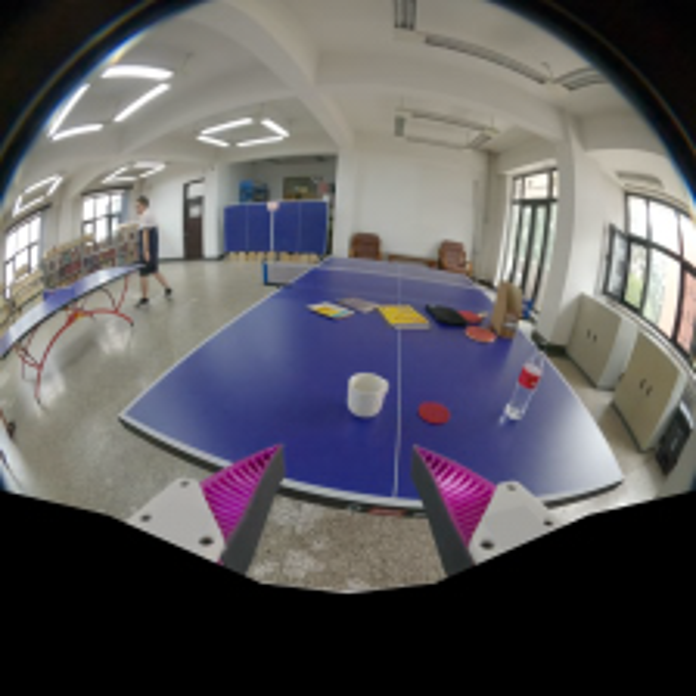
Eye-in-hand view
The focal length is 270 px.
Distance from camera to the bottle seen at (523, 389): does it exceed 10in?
yes
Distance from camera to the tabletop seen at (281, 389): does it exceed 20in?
yes
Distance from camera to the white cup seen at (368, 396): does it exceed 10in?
yes
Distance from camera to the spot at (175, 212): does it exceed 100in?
yes
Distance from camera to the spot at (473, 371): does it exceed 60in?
no
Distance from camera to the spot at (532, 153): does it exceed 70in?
yes
